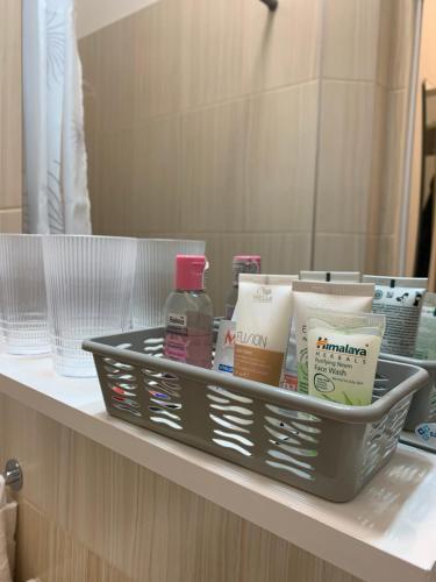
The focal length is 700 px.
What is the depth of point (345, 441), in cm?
43.4
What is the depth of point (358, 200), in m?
0.726
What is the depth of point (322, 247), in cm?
74.6
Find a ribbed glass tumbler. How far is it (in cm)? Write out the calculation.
Location: (86, 295)
Edge pixels: (71, 375), (98, 236)
Size in pixels = sqrt((98 - 71)**2 + (375 - 236)**2) = 142 px
Physical size ~ 12.9 cm
Distance from the camera = focal length * physical size / size in pixels = 700 * 12.9 / 142 = 63.6 cm
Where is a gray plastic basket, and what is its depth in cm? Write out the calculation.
Location: (256, 414)
Edge pixels: (100, 377), (393, 449)
Size in pixels = sqrt((393 - 100)**2 + (449 - 377)**2) = 302 px
Physical size ~ 20.4 cm
Distance from the camera = focal length * physical size / size in pixels = 700 * 20.4 / 302 = 47.3 cm
